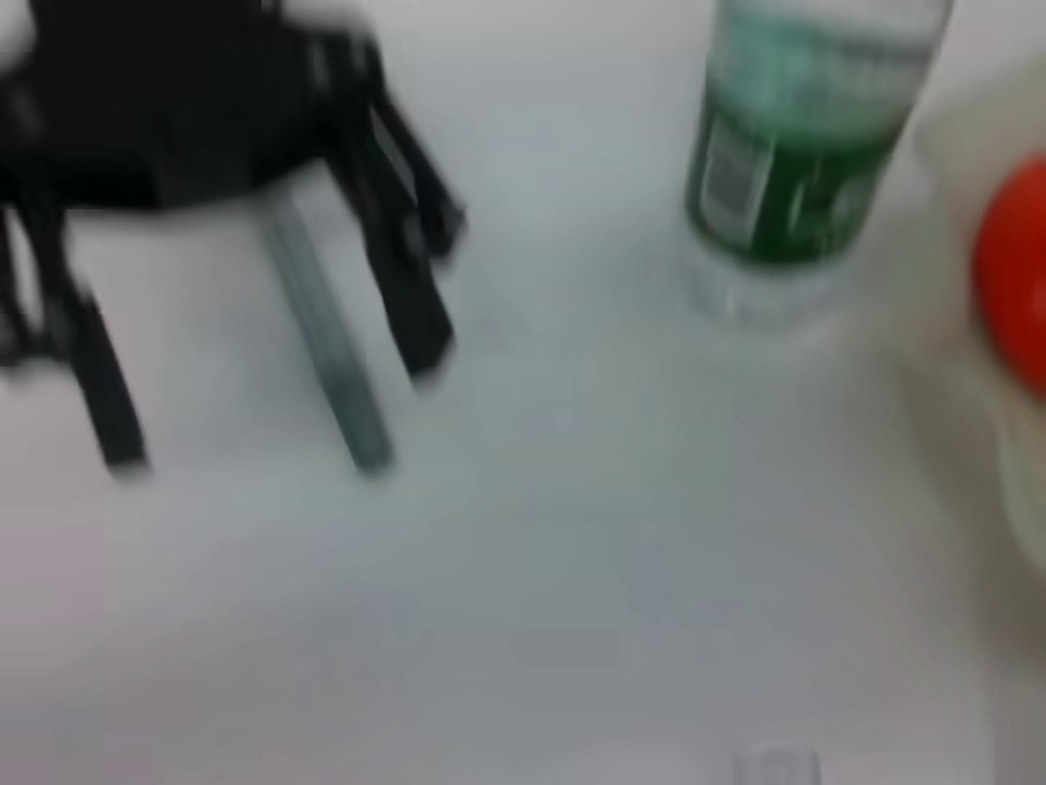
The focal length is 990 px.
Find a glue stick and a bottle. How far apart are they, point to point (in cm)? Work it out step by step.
Glue stick: pixel (335, 368), depth ≈ 32.2 cm
Bottle: pixel (801, 148), depth ≈ 27.2 cm
Difference in the image plane ≈ 15.0 cm
Depth difference = 32.2 − 27.2 = 5.0 cm
Total distance = √(difference in the image plane² + depth difference²) = √(15.0² + 5.0²) = 15.8 cm
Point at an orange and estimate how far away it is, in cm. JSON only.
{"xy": [1017, 270], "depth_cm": 30.0}
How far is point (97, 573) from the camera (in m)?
0.295
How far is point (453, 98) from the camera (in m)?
0.394
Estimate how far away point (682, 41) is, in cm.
41.1
